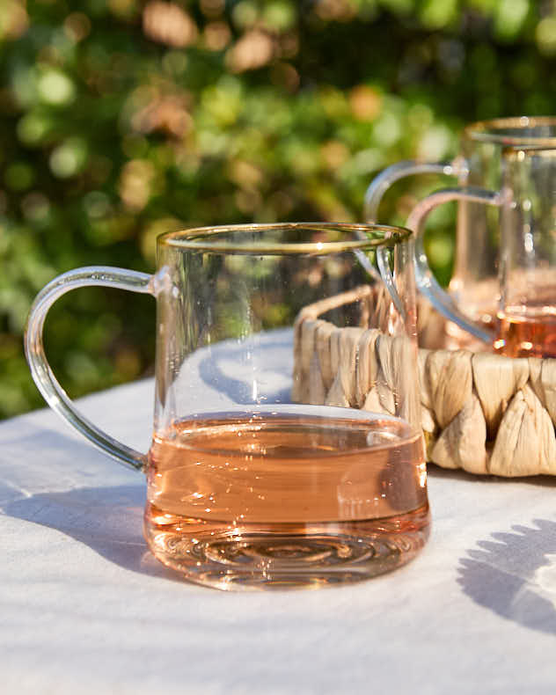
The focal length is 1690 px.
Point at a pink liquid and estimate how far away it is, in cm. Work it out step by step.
Position in the image: (285, 498)
Edge pixels: (148, 503), (425, 495)
Apparent size = √((425 − 148)² + (503 − 495)²) = 277 px
Actual size ≈ 8.4 cm
Distance = focal length × actual size / apparent size = 1690 × 8.4 / 277 = 51.2 cm
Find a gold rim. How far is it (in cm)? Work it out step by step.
Position in the image: (285, 248)
Edge pixels: (157, 241), (412, 234)
Apparent size = √((412 − 157)² + (241 − 234)²) = 255 px
Actual size ≈ 8.0 cm
Distance = focal length × actual size / apparent size = 1690 × 8.0 / 255 = 53.0 cm
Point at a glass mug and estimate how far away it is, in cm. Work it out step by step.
Position in the image: (258, 409)
Edge pixels: (233, 226), (314, 585)
Apparent size = √((314 − 233)² + (585 − 226)²) = 368 px
Actual size ≈ 11.3 cm
Distance = focal length × actual size / apparent size = 1690 × 11.3 / 368 = 51.9 cm
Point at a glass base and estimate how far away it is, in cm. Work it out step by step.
Position in the image: (284, 550)
Edge pixels: (155, 552), (424, 542)
Apparent size = √((424 − 155)² + (552 − 542)²) = 269 px
Actual size ≈ 8.2 cm
Distance = focal length × actual size / apparent size = 1690 × 8.2 / 269 = 51.5 cm
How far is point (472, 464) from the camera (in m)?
0.622
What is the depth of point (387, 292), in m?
0.527
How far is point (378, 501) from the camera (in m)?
0.518
